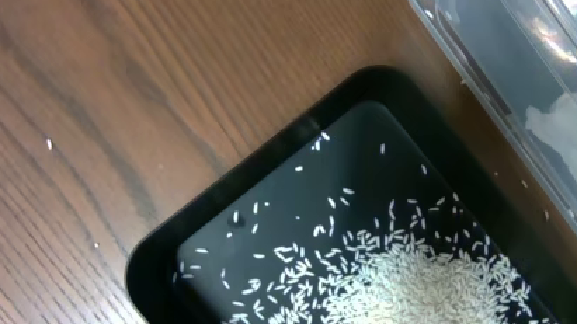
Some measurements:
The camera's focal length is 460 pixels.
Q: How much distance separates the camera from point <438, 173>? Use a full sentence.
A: The scene depth at point <438, 173> is 27.8 centimeters.
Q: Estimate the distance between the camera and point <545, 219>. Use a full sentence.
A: The estimated depth of point <545, 219> from the camera is 27.7 centimeters.
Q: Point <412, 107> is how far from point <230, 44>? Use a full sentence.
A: The direct distance between point <230, 44> and point <412, 107> works out to 11.7 centimeters.
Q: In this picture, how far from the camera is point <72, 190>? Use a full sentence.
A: The depth of point <72, 190> is 28.4 centimeters.
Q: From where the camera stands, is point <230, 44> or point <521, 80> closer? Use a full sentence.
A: Of point <230, 44> and point <521, 80>, the lower depth value goes to point <521, 80>.
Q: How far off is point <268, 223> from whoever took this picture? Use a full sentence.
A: The estimated depth of point <268, 223> from the camera is 27.7 centimeters.
